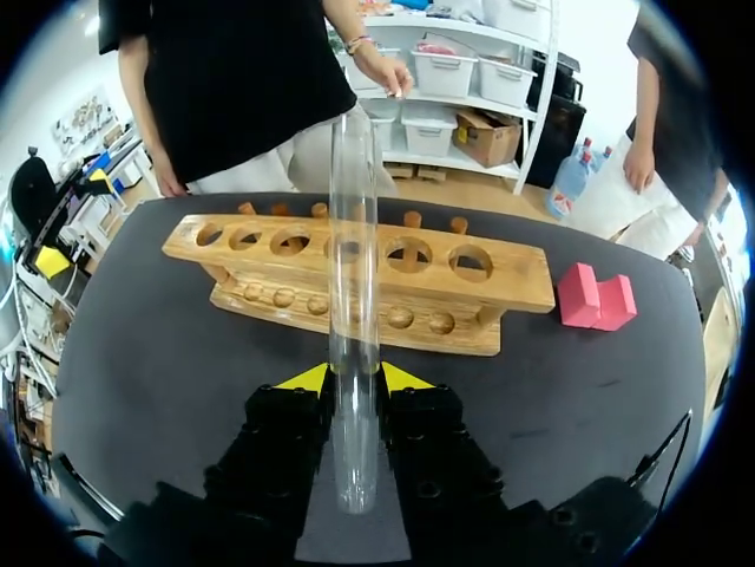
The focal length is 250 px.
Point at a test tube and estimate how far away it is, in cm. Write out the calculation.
Position in the image: (352, 251)
Opposite edges: (331, 313), (378, 312)
Apparent span = √((378 - 331)² + (313 - 312)²) = 47 px
Actual span ≈ 1.9 cm
Distance from the camera = focal length × actual span / apparent span = 250 × 1.9 / 47 = 10.1 cm
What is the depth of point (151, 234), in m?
0.275
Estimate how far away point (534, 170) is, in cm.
127.3
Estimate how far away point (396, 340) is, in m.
0.168
